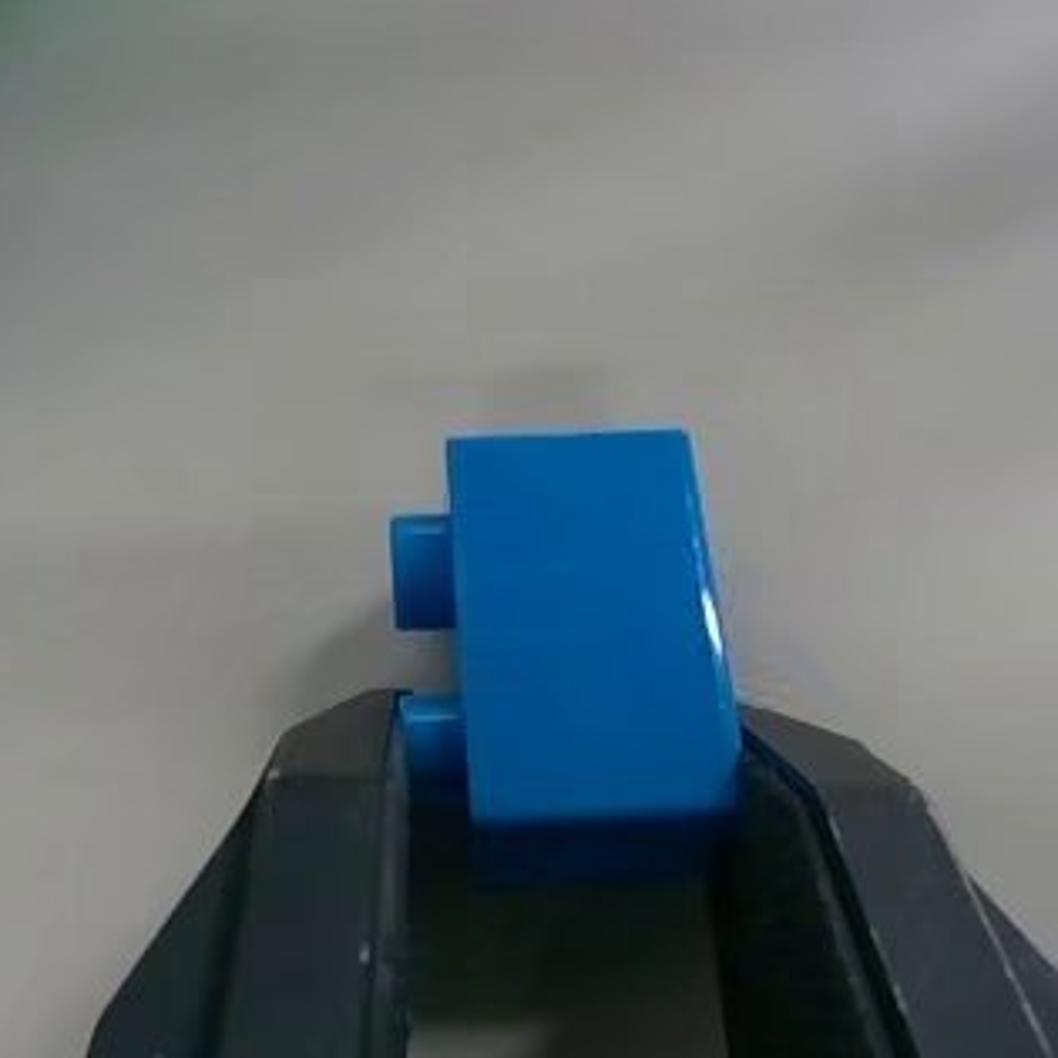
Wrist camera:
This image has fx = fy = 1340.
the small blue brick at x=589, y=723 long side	3.0 cm
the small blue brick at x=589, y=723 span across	1.8 cm
